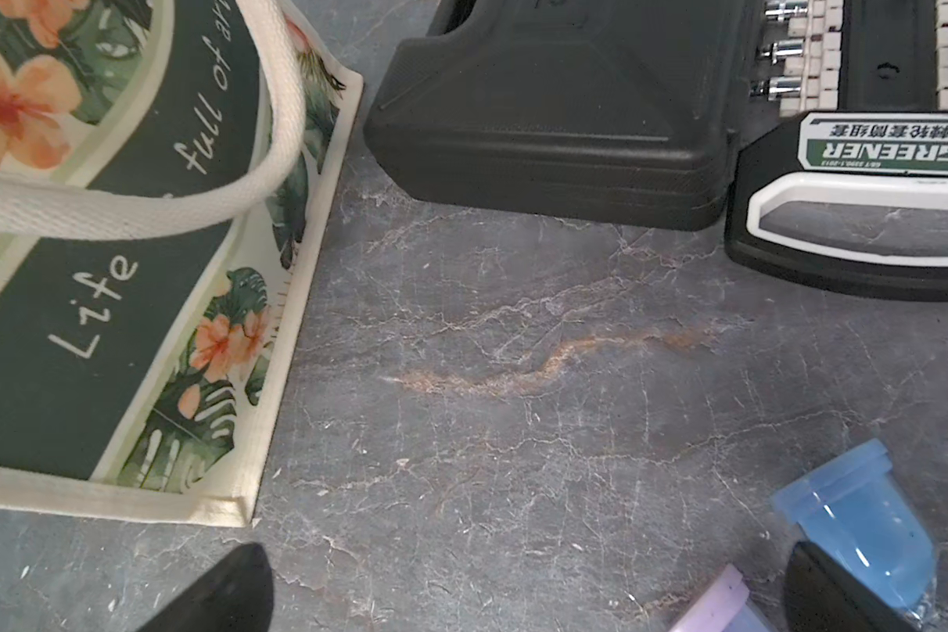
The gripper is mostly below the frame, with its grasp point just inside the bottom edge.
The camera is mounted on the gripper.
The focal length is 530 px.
- the canvas bag at <74, 107> axial distance ahead of gripper: 12.9cm.
- TCP lateral offset to the canvas bag at <74, 107>: Left by 16.3cm.
